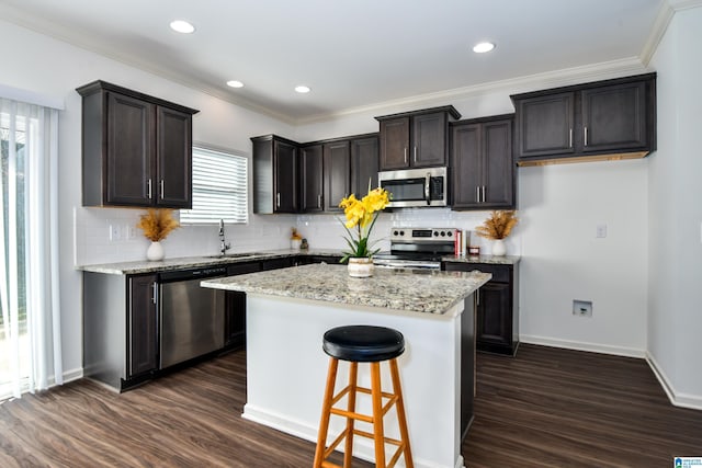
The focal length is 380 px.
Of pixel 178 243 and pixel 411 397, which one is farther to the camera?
pixel 178 243

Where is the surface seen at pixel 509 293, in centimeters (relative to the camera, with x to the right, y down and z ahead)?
(149, 56, 357)

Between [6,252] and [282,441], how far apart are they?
233 centimetres

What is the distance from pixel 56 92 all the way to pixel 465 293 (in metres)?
3.37

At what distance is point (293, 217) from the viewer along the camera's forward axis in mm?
5492

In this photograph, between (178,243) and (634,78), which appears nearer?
(634,78)

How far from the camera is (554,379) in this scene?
3043mm

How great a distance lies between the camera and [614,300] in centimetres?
364

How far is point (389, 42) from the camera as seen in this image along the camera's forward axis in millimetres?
3176

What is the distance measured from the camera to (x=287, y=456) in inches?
80.5

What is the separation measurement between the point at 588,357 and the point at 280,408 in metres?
2.94

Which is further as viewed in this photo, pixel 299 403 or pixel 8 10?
pixel 8 10

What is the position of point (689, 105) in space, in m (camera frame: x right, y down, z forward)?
(2.28, -0.87, 2.56)

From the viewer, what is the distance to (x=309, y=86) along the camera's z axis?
4164 mm

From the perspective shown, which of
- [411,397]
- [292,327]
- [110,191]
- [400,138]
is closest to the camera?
[411,397]

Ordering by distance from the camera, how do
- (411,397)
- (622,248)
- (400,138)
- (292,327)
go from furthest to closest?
(400,138)
(622,248)
(292,327)
(411,397)

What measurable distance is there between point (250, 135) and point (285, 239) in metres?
1.48

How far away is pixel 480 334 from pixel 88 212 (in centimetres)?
368

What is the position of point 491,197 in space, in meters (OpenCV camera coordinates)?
(1.44, -0.37, 3.89)

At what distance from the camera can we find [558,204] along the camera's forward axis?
12.6 ft

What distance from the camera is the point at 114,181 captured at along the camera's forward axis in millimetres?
3018

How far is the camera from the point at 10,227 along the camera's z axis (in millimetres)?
2664

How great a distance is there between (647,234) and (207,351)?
4.17 m
